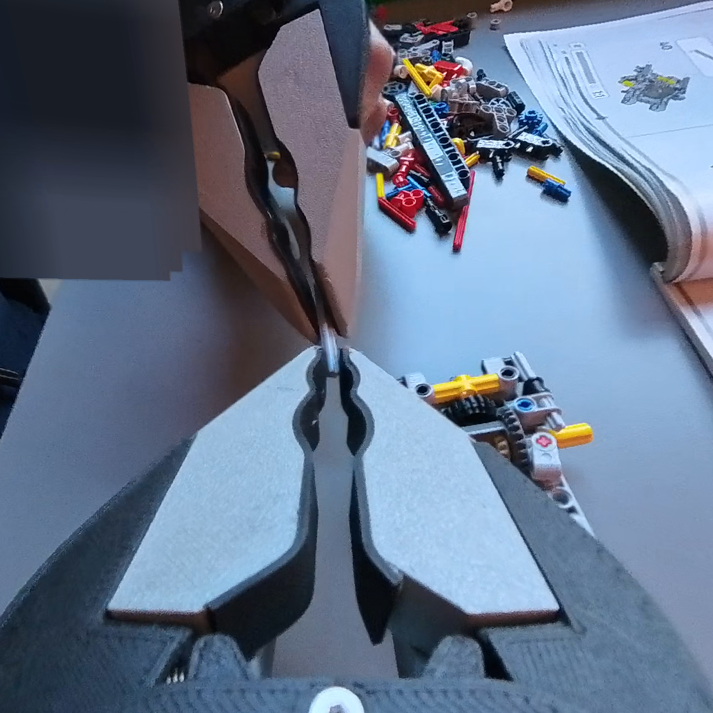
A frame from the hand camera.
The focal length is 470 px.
I want to know how far the point at (632, 375) is from the camera. (Unit: centimeters)
=> 19.4 centimeters
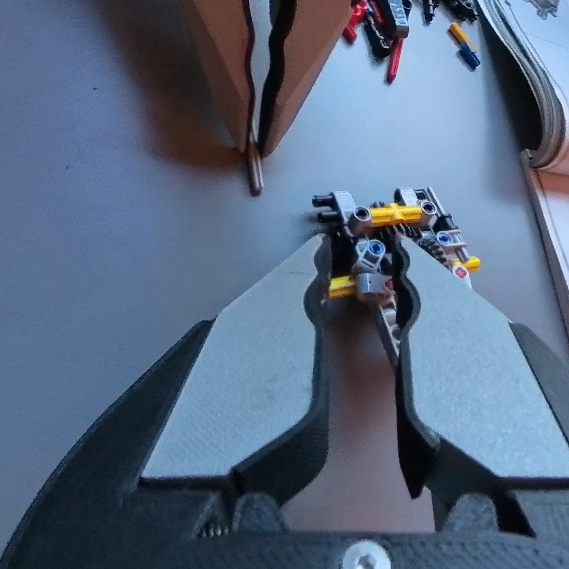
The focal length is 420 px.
I want to know how far the point at (190, 97) is from the camera. (Unit: centimeters)
=> 18.5 centimeters
